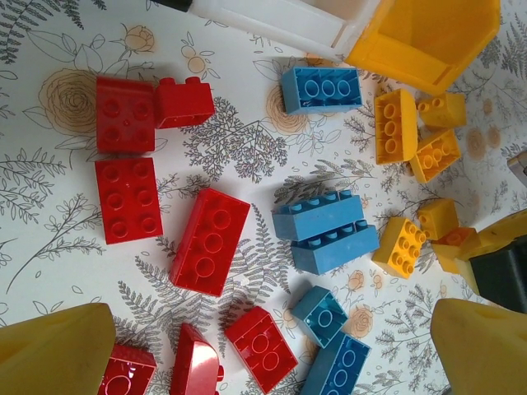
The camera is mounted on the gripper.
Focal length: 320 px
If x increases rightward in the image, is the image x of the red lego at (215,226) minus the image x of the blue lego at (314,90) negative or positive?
negative
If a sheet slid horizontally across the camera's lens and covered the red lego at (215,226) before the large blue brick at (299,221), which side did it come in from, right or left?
left
